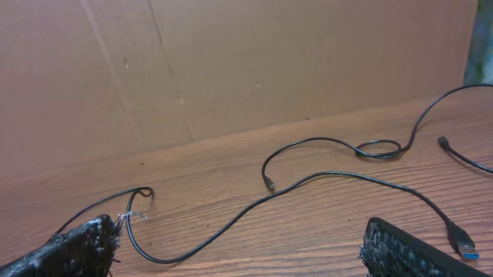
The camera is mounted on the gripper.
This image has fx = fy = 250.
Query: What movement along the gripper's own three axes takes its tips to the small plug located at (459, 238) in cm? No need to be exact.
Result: 22 cm right / 13 cm down / 12 cm forward.
